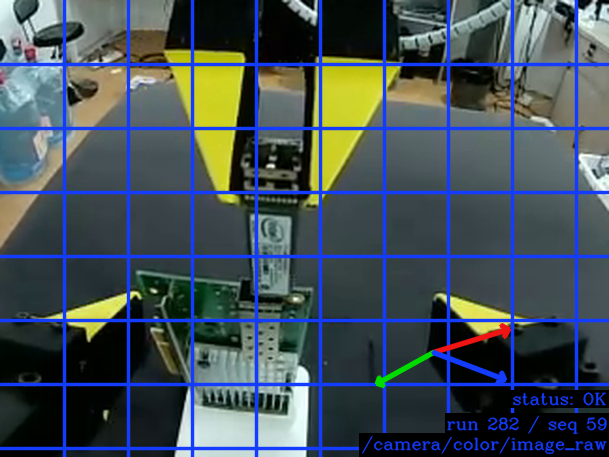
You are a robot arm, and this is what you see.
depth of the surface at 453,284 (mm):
331
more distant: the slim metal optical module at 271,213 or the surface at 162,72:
surface at 162,72
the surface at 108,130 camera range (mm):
453
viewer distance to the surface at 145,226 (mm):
351
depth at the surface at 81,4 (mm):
2214
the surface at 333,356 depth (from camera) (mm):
281
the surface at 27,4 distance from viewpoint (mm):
1544
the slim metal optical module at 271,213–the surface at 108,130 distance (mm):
434
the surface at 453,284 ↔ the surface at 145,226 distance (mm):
284
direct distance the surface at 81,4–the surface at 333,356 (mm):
3049
